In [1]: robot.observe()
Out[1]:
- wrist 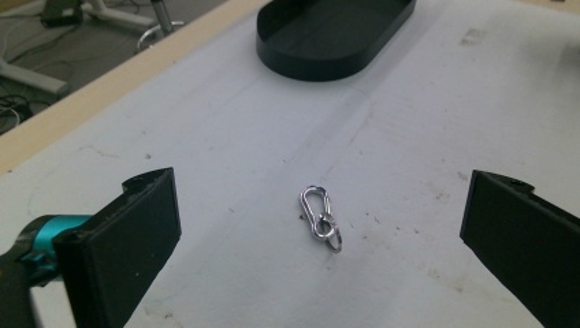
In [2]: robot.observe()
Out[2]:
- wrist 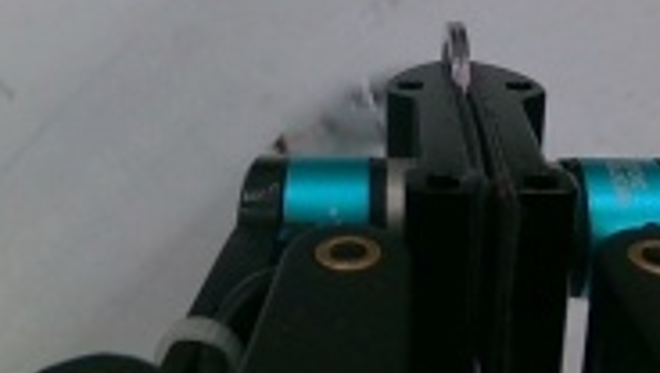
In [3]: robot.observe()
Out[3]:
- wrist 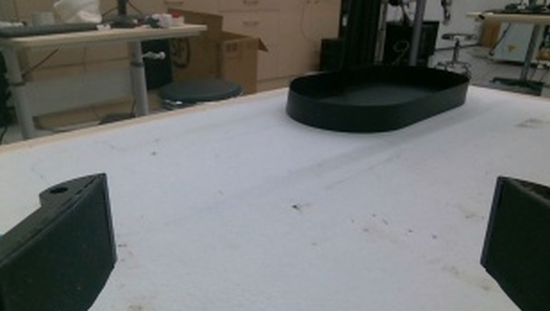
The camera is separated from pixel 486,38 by 196.3 inches.
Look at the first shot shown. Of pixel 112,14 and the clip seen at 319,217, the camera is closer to the clip seen at 319,217.
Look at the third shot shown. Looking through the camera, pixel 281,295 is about 7.2 inches away.
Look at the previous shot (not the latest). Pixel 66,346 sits 5.8 inches from the camera.
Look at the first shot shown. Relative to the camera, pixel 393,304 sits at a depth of 7.6 inches.
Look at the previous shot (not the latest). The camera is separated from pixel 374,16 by 6.5 inches.
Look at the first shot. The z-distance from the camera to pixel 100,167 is 10.5 inches.
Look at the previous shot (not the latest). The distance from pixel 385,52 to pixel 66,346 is 3.3 inches.
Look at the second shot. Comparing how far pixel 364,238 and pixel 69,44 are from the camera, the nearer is pixel 364,238.
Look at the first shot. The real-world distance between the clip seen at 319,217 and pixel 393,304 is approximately 3.0 inches.
